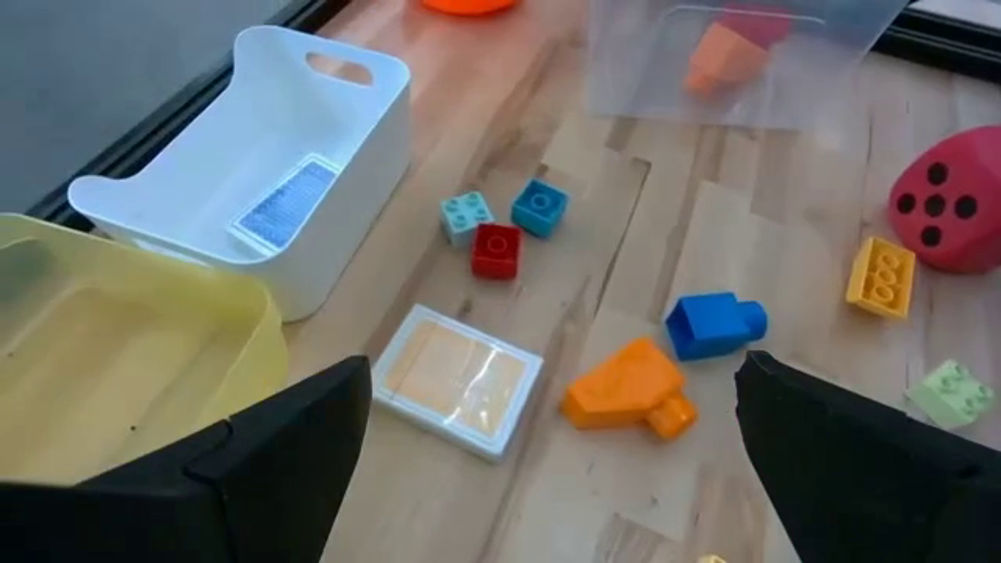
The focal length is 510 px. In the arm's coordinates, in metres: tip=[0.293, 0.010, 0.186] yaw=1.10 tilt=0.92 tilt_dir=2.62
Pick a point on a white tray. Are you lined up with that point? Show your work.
White tray: at (338, 133)
Where the gripper would land if lowered straight down: (502, 519)
Offset right in the picture ≈ -0.138 m
Offset up in the picture ≈ 0.296 m
Picture right, in the arm's axes = (cos(yaw), sin(yaw)) = (cos(1.10), sin(1.10)) = (0.454, 0.891)
Picture up, in the arm's axes = (-sin(yaw), cos(yaw)) = (-0.891, 0.454)
Move = offset right × picture right + offset up × picture up = -0.138 × (0.454, 0.891) + 0.296 × (-0.891, 0.454) = (-0.326, 0.011) m
Goal = tip + move = (0.293, 0.010) + (-0.326, 0.011) = (-0.033, 0.021) m
Distance to move = √((-0.326)² + 0.011²) = 0.326 m
Lined up (within 0.02 m)? 0.326 ≥ 0.02, so no
